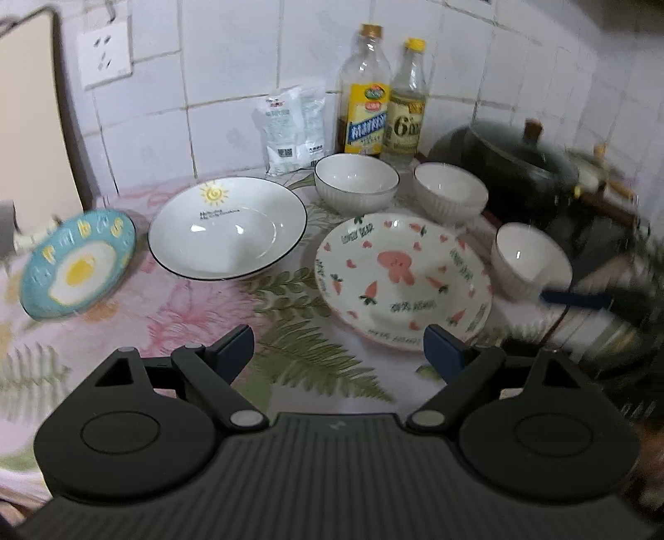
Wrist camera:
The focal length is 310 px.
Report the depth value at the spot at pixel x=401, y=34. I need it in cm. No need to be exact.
About 44 centimetres.
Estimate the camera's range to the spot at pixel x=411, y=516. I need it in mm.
About 34 millimetres.
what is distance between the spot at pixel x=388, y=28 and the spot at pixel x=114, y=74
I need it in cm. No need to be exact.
About 45 centimetres.
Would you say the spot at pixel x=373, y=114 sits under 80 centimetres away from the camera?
Yes.
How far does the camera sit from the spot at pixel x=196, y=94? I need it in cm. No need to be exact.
About 40 centimetres.
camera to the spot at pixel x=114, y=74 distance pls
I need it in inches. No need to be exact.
About 12 inches.
